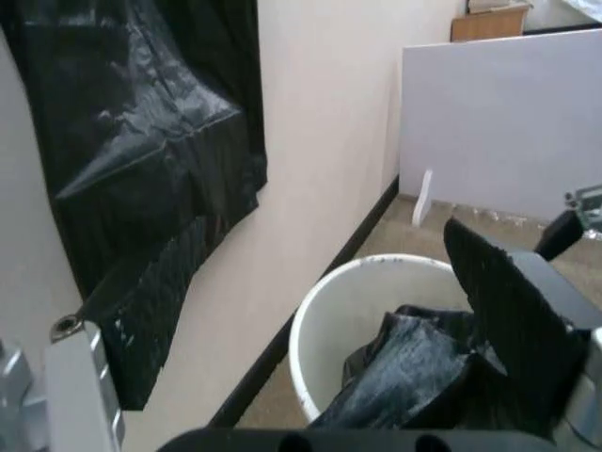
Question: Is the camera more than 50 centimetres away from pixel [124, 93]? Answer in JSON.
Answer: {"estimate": false}

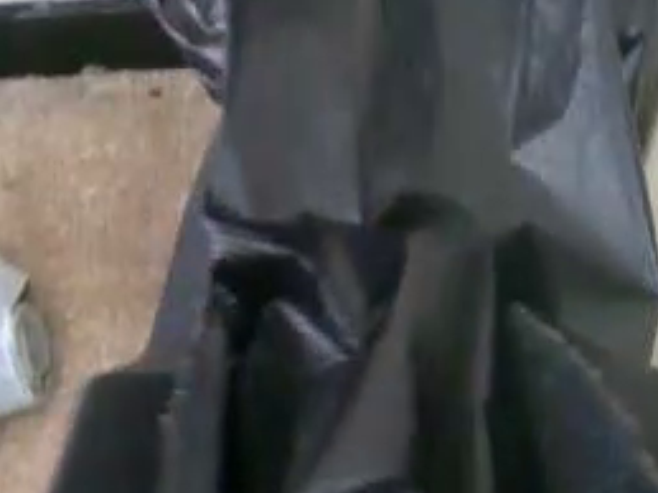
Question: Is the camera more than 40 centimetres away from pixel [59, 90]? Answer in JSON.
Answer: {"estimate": true}

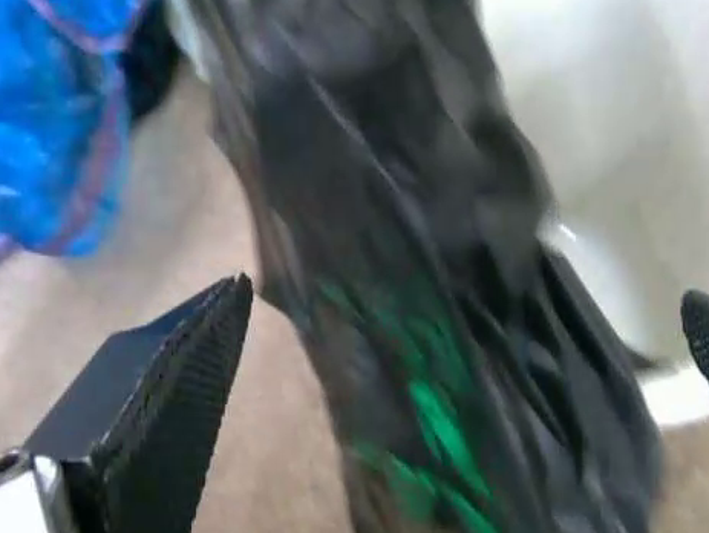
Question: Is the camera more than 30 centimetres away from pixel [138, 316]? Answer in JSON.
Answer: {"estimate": true}

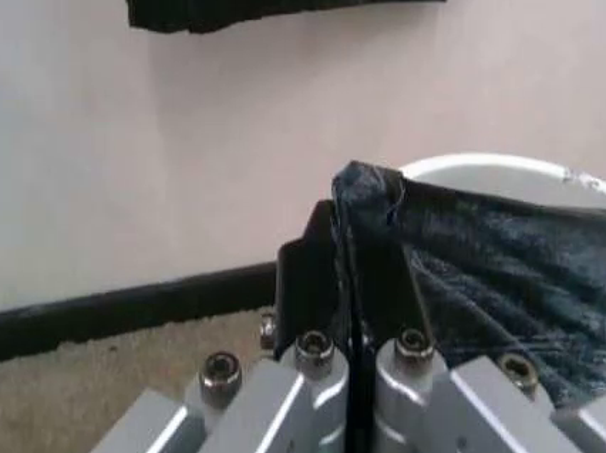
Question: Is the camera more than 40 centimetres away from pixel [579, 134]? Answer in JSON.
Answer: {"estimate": true}

